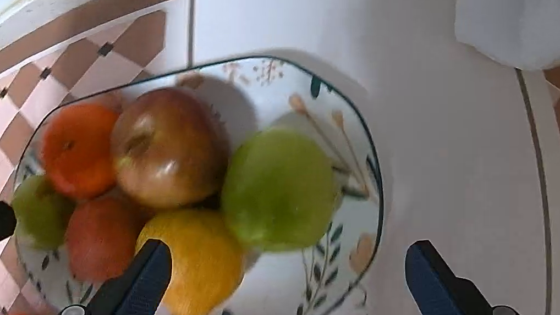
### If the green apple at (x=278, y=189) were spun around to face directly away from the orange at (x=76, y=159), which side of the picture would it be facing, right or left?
right

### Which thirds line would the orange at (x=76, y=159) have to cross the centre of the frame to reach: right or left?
right

